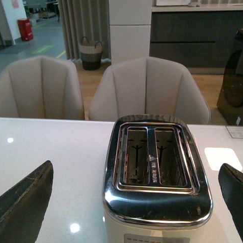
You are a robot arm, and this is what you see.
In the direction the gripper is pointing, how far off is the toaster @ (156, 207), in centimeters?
9.1 centimeters
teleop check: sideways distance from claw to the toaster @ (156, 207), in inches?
1.6 inches right
